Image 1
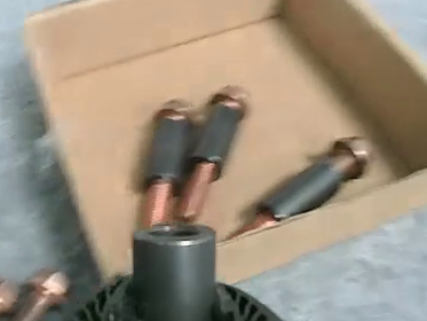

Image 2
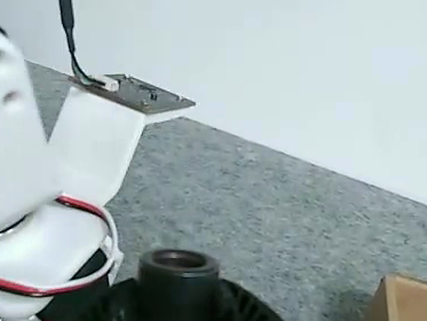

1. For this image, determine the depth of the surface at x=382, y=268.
0.355 m
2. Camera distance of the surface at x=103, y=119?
0.192 m
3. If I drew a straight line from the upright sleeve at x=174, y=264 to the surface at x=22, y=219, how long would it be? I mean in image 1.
0.147 m
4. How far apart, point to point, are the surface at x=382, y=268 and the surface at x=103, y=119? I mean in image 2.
0.243 m
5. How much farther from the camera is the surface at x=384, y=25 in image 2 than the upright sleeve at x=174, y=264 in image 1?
0.317 m
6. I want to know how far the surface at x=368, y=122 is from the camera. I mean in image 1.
0.254 m
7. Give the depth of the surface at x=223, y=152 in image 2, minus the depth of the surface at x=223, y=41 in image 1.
0.152 m
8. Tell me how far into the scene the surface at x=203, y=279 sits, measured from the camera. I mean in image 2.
0.119 m
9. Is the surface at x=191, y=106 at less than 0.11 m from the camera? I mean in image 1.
no
